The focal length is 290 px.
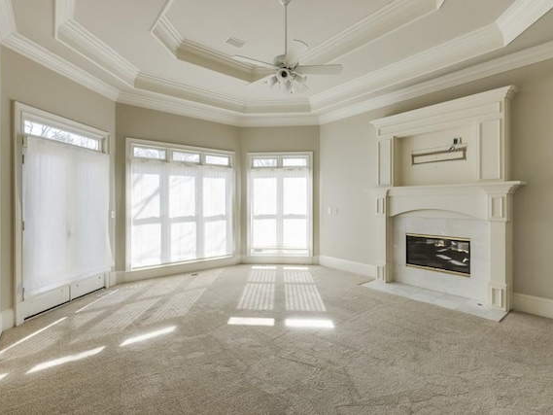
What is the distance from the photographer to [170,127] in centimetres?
548

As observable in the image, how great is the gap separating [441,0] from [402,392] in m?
3.64

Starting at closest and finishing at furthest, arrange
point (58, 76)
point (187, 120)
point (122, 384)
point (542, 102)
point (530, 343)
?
point (122, 384) → point (530, 343) → point (542, 102) → point (58, 76) → point (187, 120)

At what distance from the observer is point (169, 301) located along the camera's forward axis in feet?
13.4

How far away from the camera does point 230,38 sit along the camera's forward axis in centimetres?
390

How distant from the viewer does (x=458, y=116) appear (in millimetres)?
3875

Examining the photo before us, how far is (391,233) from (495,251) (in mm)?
1572

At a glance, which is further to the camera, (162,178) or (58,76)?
(162,178)

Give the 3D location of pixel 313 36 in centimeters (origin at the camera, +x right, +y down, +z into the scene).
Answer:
(49, -226, 379)

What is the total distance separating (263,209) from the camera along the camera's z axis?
634cm

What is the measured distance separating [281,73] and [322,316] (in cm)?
287

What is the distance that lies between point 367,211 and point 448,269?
1.63 m

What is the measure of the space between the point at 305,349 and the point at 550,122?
3.77 meters

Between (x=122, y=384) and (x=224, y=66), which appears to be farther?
(x=224, y=66)

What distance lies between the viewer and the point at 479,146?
3670 millimetres

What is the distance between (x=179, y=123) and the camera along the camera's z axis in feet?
18.3

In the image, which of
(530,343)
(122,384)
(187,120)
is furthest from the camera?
(187,120)

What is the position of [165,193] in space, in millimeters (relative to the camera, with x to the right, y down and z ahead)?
(-2023, -250, 5409)

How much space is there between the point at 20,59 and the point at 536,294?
6.66 metres

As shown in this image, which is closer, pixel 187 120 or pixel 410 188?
pixel 410 188

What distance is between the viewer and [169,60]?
429 centimetres

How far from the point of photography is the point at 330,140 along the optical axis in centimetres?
592

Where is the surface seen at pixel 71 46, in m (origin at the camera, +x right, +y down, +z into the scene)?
(-2.45, -1.94, 3.59)
